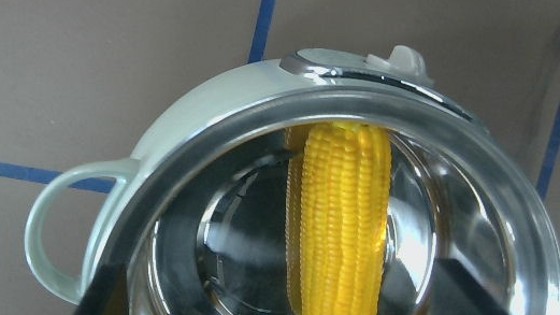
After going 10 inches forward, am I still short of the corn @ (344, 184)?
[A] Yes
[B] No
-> B
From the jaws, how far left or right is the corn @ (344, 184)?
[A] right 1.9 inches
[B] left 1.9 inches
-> A
